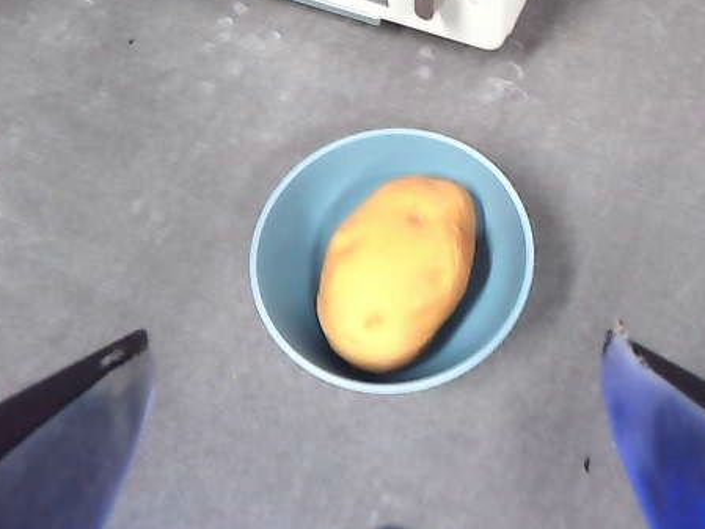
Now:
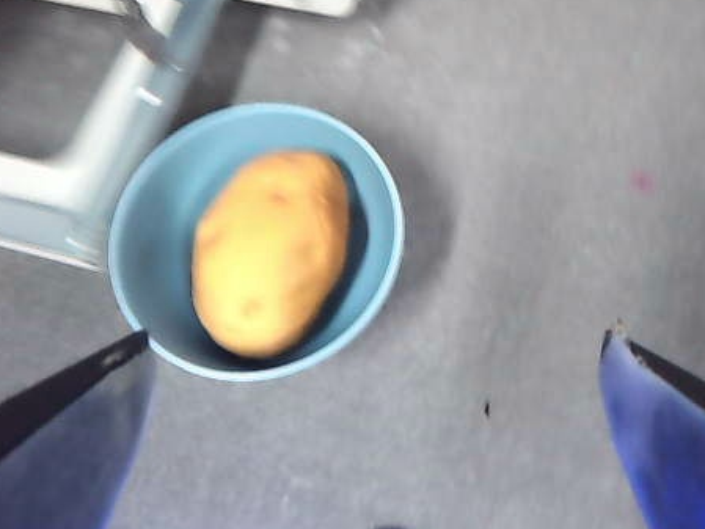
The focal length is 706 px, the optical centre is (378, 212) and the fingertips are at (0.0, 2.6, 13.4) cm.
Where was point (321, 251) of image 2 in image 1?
[447, 279]
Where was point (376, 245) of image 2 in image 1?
[496, 282]
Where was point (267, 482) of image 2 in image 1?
[359, 494]
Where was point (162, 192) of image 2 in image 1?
[301, 198]
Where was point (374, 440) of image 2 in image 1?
[469, 473]
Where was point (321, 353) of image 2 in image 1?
[432, 379]
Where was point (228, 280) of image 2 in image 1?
[355, 291]
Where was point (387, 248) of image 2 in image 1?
[513, 286]
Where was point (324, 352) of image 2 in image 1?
[435, 378]
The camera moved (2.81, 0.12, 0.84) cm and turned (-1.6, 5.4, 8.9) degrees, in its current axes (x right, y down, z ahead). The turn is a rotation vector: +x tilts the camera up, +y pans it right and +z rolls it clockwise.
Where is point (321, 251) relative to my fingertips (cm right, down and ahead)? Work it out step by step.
Match in image 1: (447, 279)
Lens distortion: small
Corrected for the turn = (447, 279) rotated by (1.6, -5.4, -8.9) degrees = (388, 253)
Disparity in x = 388 − 321 = 67 px
Pixels from centre = 388 − 378 = 10 px
Depth = (focal length × move right − pixels from centre × move ahead) / disparity = (706 × 2.81 − 10 × 0.84) / 67 = (1983.86 − 8.4) / 67 = 1975.46 / 67 = 29.5 cm
Right of the camera = (x − centre x) × depth / focal length = (321 − 378) × 29.5 / 706 = -2.4 cm
Down from the camera = (y − centre y) × depth / focal length = (251 − 212) × 29.5 / 706 = 1.6 cm
From the fingertips = (right, down, depth) − fingertips = (-2.4, 1.6, 29.5) − (0.0, 2.6, 13.4) = (-2.4, -1.0, 16.1) cm
Would the fingertips close on that exact spot? no
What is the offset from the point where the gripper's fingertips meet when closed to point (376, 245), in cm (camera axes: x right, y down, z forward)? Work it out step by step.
Match in image 1: (496, 282)
Lens distortion: small
Corrected for the turn = (496, 282) rotated by (1.6, -5.4, -8.9) degrees = (436, 248)
Disparity in x = 436 − 376 = 60 px
Pixels from centre = 436 − 378 = 58 px
Depth = (focal length × move right − pixels from centre × move ahead) / disparity = (706 × 2.81 − 58 × 0.84) / 60 = (1983.86 − 48.72) / 60 = 1935.14 / 60 = 32.3 cm
Right of the camera = (x − centre x) × depth / focal length = (376 − 378) × 32.3 / 706 = -0.1 cm
Down from the camera = (y − centre y) × depth / focal length = (245 − 212) × 32.3 / 706 = 1.5 cm
From the fingertips = (right, down, depth) − fingertips = (-0.1, 1.5, 32.3) − (0.0, 2.6, 13.4) = (-0.1, -1.1, 18.9) cm
Would the fingertips close on that exact spot? no
